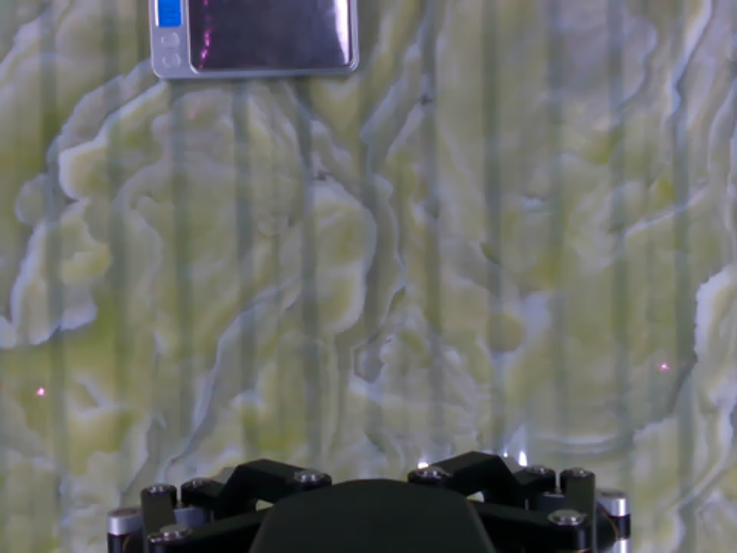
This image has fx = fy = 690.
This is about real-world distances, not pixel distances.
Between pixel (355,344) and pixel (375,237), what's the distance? 7.1cm
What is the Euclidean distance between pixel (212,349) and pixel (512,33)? 28.0cm
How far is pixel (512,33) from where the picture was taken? 44.7cm
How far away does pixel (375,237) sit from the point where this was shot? 44.9cm
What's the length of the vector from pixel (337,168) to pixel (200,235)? 9.8cm
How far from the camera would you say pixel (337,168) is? 44.8cm
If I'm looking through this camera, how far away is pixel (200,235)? 44.8cm
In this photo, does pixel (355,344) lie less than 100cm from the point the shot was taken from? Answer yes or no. yes
